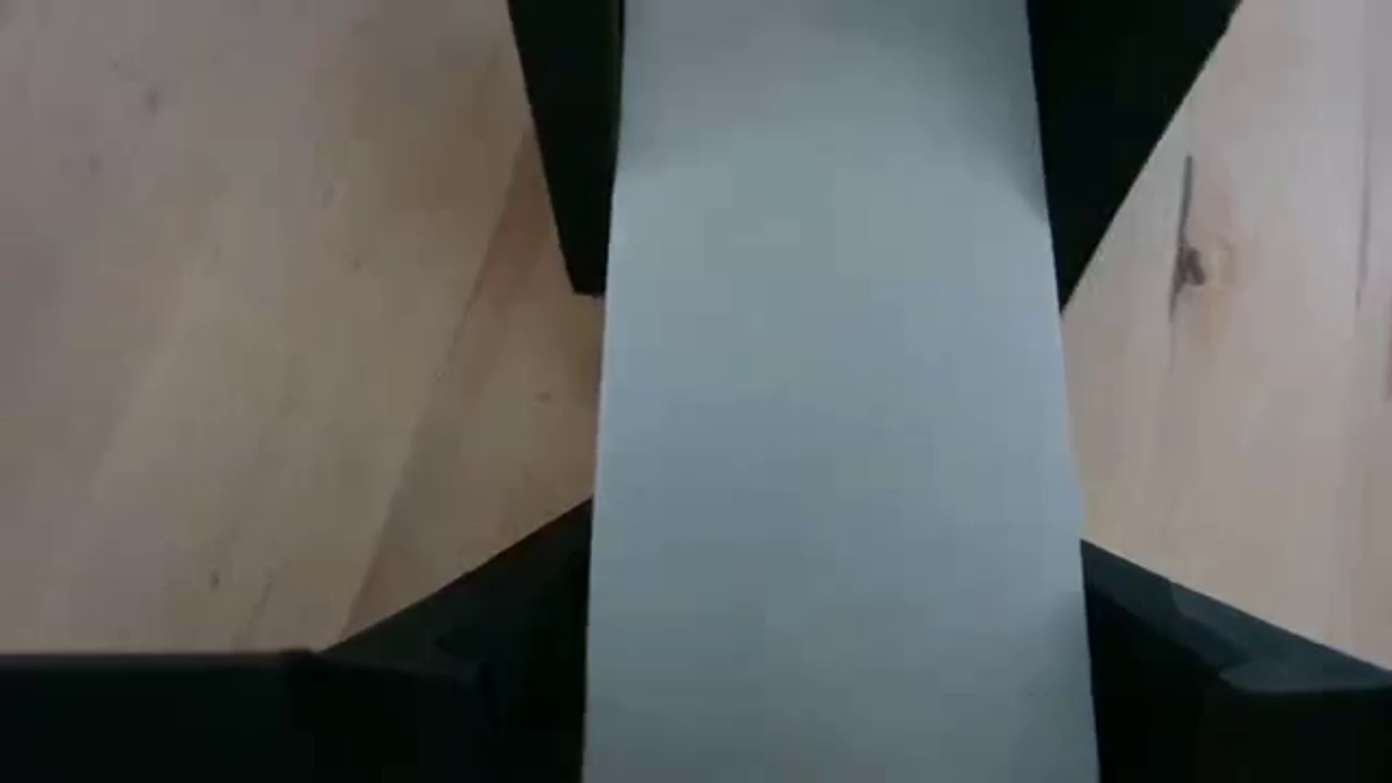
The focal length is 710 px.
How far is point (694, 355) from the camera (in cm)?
7.4
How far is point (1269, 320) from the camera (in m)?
0.151
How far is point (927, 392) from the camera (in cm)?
7.4
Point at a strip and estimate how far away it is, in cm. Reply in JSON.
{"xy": [827, 436], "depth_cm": 7.2}
